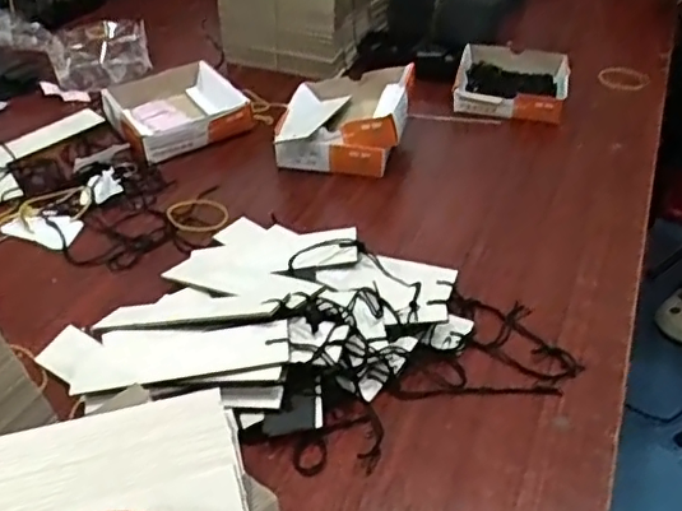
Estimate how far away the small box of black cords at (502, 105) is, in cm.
78.0
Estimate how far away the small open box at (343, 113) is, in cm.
67.2
